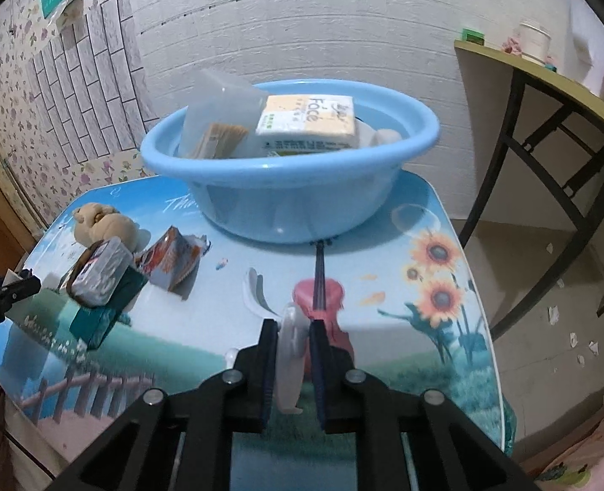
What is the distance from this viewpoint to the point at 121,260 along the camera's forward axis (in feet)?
0.540

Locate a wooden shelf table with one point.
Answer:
(550, 84)

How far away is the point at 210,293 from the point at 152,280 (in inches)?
1.77

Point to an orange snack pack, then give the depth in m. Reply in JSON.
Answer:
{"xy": [173, 261], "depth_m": 0.166}

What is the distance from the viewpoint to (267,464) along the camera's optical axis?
9.7cm

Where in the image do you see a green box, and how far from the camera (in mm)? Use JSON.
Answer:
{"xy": [103, 312], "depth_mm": 156}

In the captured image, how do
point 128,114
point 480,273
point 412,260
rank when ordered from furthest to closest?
point 480,273 → point 128,114 → point 412,260

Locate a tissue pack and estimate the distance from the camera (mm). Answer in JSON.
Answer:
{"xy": [310, 120], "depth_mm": 147}

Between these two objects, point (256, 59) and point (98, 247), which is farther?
point (256, 59)

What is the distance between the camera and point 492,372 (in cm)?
11.8

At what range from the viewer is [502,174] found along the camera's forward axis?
707mm

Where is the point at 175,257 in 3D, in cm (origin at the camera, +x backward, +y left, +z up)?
(-16.9, 9.0, -0.8)

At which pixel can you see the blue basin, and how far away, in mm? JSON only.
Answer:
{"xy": [293, 177], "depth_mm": 113}

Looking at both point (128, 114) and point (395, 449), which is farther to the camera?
point (128, 114)

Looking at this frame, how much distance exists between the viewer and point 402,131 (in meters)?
0.210

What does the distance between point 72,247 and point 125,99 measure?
0.665 metres

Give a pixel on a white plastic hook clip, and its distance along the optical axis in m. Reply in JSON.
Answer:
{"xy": [291, 367], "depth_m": 0.123}

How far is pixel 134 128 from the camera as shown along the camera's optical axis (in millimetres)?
680

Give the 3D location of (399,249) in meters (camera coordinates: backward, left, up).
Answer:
(-0.198, -0.079, -0.003)

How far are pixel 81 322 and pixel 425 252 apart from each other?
29.6cm

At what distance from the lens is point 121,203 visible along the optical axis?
0.289 meters

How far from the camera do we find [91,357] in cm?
13.6

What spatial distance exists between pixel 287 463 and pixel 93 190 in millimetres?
493
